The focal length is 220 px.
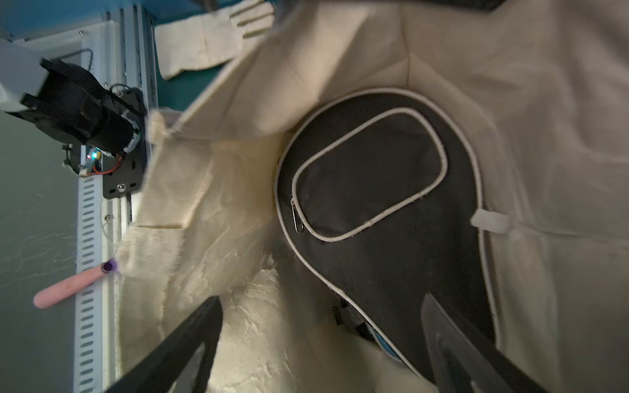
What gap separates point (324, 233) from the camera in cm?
23.3

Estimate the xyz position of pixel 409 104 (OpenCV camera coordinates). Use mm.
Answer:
(102, -83, 236)

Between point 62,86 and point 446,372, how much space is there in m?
0.46

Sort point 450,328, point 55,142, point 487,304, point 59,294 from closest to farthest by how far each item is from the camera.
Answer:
point 450,328 < point 487,304 < point 59,294 < point 55,142

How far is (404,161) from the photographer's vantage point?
0.762 feet

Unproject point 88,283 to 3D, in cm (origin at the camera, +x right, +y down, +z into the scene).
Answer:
(-34.7, 13.7, 33.9)

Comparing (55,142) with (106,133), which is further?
(55,142)

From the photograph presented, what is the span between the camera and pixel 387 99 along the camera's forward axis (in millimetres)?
241

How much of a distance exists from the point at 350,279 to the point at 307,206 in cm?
8.2

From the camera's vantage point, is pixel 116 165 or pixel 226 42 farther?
pixel 226 42

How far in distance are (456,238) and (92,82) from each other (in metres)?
0.50

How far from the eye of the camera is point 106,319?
0.33m

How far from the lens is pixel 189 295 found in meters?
0.18

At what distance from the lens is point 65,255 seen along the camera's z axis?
36.0 centimetres

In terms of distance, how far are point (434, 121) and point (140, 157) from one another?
1.517ft

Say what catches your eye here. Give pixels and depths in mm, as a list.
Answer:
- black case (374, 177): 234 mm

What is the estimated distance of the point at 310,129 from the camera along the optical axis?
0.832 ft

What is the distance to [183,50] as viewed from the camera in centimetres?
45.8
